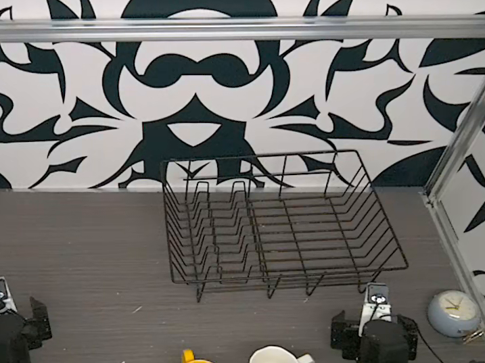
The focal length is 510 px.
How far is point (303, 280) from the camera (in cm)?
105.1
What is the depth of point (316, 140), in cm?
118.1
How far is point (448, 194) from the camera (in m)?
1.245
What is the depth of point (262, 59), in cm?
102.8
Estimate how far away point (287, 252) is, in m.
1.094
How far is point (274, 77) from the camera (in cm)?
105.6
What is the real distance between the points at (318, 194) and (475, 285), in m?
0.394
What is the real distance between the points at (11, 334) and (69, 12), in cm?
59.3
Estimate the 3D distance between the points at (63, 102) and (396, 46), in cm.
68.0
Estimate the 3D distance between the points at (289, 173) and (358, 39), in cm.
31.0
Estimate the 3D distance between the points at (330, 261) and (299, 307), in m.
0.130
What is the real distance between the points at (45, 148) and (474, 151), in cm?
96.5
